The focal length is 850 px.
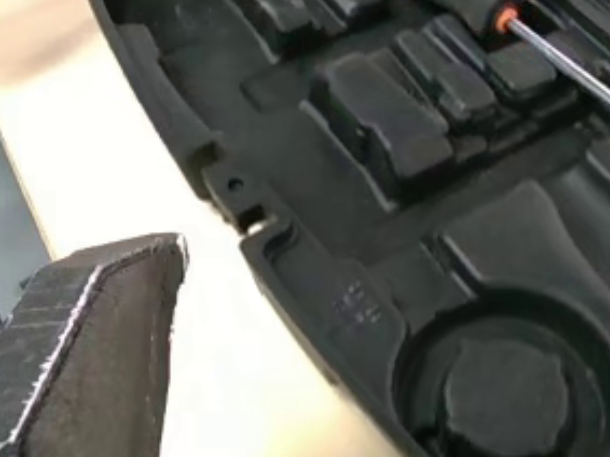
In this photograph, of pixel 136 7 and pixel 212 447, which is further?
pixel 136 7

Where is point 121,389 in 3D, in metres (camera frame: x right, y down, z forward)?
(-0.016, 0.014, 0.079)

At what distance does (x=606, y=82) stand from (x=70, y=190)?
0.172 metres

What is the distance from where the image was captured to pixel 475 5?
0.282m

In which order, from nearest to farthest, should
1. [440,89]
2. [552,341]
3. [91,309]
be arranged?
[91,309] < [552,341] < [440,89]

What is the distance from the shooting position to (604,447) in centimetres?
19.5

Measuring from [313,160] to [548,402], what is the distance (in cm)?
10.7

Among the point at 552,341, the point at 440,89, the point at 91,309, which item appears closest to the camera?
the point at 91,309

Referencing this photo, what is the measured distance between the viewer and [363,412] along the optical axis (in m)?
0.225

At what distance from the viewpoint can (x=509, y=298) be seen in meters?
0.221

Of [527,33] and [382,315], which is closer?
[382,315]

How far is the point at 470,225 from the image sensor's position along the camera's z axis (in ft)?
0.768

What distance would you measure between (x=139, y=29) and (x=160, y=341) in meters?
0.207

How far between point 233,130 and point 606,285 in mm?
126

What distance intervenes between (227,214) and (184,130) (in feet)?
0.107

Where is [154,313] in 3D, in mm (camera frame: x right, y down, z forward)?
(-15, 9, 91)

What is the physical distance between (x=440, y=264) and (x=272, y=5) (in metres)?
0.114

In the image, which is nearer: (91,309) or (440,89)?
(91,309)

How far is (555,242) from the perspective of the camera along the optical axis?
0.228 metres

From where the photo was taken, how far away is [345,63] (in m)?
0.271

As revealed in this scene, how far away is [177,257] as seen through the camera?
0.331 ft

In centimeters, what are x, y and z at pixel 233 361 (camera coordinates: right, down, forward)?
(-1.9, 3.6, 23.8)

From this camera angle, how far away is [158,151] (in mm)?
282
